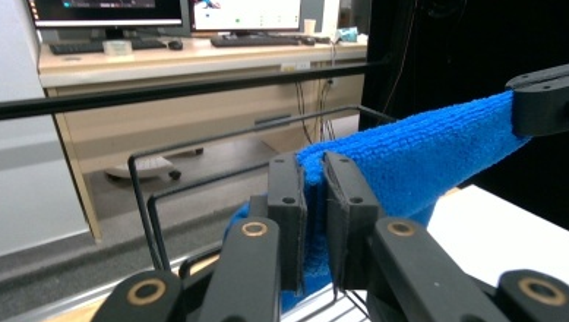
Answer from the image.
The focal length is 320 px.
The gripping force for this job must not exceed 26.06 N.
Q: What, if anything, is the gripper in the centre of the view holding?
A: The gripper is holding a piece of blue cloth.
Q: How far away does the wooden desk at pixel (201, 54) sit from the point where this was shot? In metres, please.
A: About 1.31 m.
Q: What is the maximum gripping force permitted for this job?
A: The maximum permitted gripping force is 26.06 N.
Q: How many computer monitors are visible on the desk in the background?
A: Two monitors.
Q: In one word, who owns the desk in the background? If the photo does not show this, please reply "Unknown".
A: Unknown
